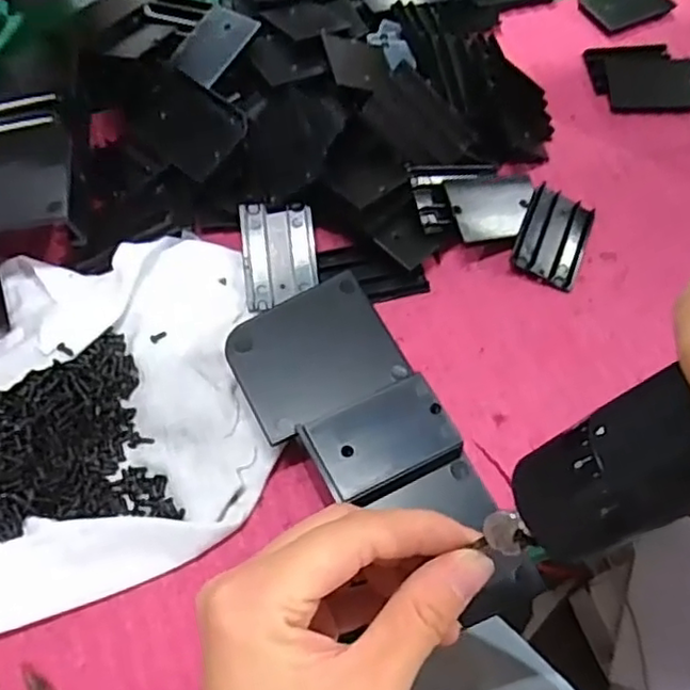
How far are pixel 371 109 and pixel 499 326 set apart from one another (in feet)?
0.430

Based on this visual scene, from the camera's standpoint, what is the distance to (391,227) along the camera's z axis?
35.7cm

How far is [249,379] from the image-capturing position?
30.6cm

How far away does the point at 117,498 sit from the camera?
0.301 meters

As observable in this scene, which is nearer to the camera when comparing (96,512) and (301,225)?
(96,512)

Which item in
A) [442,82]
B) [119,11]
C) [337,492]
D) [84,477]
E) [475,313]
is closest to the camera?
[337,492]

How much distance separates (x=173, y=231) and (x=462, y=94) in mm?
171

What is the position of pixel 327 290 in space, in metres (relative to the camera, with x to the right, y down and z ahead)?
(-0.008, -0.025, 0.328)

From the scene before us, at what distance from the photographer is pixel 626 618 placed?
88.9 centimetres

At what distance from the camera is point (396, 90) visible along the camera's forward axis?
37.2cm

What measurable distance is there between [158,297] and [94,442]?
7.9 centimetres

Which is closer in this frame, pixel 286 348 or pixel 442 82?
pixel 286 348

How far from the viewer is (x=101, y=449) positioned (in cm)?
31.1

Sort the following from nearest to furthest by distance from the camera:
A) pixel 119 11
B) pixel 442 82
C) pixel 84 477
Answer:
pixel 84 477 < pixel 442 82 < pixel 119 11

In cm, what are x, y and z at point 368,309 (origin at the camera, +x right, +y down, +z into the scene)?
(1.1, -1.6, 32.6)

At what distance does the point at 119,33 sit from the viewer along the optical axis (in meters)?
0.457

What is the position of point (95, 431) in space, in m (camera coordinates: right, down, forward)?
(-0.111, 0.039, 0.315)

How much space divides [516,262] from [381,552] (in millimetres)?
198

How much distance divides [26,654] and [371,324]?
198 mm

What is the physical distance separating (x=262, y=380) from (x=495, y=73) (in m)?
0.214

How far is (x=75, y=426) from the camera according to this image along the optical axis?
31.4 cm

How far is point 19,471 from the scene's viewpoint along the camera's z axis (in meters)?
0.297

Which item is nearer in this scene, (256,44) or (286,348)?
(286,348)
